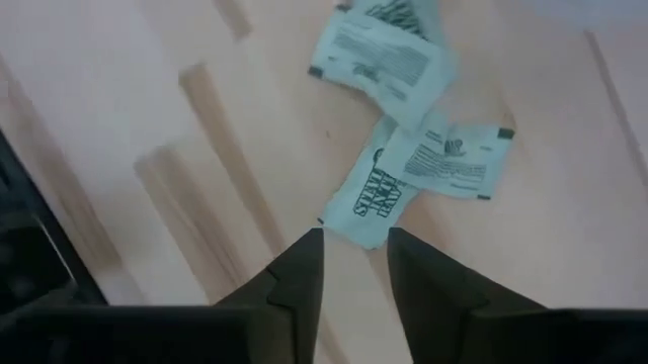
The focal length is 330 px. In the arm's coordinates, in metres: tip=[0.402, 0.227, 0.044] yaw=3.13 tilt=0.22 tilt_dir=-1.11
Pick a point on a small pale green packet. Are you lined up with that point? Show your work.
Small pale green packet: at (447, 160)
Going straight down, the gripper lands at: (358, 205)
Gap right in the image ≈ 0.041 m
Gap up in the image ≈ 0.021 m
Image right, in the arm's axes = (cos(yaw), sin(yaw)) = (cos(3.13), sin(3.13)) = (-1.000, 0.012)
Image up, in the arm's axes = (-sin(yaw), cos(yaw)) = (-0.012, -1.000)
Move = gap right · image right + gap up · image up = 0.041 · (-1.000, 0.012) + 0.021 · (-0.012, -1.000) = (-0.041, -0.021) m
Target = tip + move = (0.402, 0.227) + (-0.041, -0.021) = (0.361, 0.206) m
Distance to move = √((-0.041)² + (-0.021)²) = 0.046 m
Lined up (within 0.02 m)? 0.046 ≥ 0.02, so no
